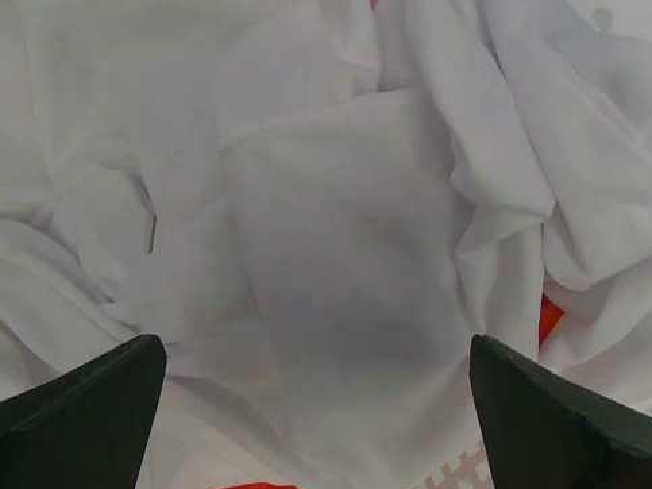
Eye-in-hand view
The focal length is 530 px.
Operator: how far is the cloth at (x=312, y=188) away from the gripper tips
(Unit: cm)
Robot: 4.4 cm
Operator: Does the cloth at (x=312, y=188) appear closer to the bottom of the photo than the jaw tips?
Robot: no
